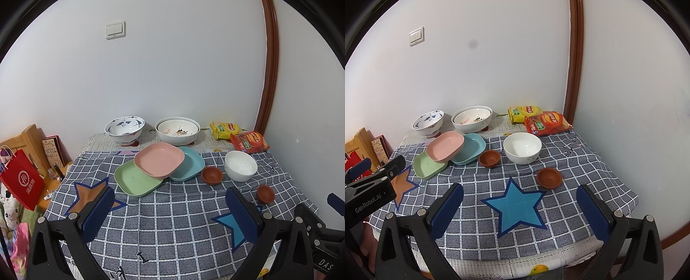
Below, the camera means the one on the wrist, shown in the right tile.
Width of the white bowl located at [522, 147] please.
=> Around 12.0 cm.
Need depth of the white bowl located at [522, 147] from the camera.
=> Around 46.8 cm.
